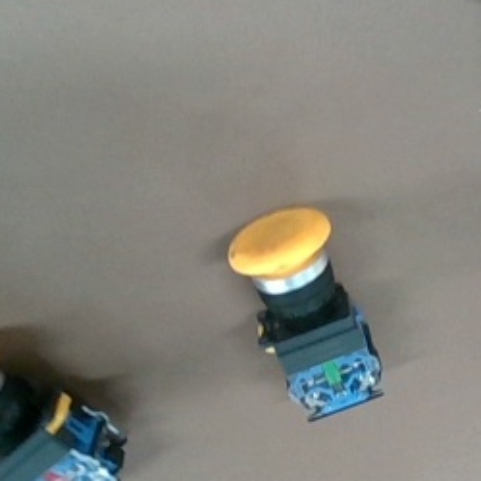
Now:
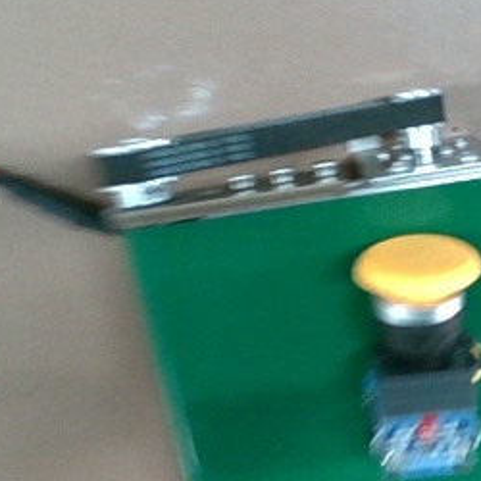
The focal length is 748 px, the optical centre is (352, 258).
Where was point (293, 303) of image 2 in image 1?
out of view
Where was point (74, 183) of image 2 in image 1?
out of view
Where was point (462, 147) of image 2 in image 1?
out of view
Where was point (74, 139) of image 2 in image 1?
out of view
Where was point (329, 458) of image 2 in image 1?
out of view
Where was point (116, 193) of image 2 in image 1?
out of view
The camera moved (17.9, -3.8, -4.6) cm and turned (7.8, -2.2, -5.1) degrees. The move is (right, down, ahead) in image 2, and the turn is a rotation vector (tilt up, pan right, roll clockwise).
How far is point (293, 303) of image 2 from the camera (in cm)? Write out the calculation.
Match in image 1: out of view, so can't triangulate
Estimated depth ≈ 26.1 cm
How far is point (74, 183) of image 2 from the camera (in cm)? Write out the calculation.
Match in image 1: out of view, so can't triangulate
Estimated depth ≈ 31.2 cm
